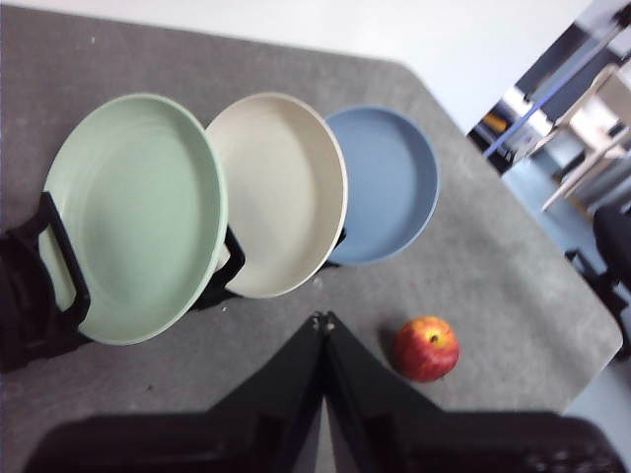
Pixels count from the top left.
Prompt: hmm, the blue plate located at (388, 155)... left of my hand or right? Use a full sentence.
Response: Horizontally, the blue plate located at (388, 155) is offset from the gripper to the right.

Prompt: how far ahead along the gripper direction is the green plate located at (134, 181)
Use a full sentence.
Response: The axial distance from the jaws to the green plate located at (134, 181) is 0.26 m.

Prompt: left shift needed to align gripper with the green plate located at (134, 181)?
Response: Yes.

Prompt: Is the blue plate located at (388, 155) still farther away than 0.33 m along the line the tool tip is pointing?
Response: Yes.

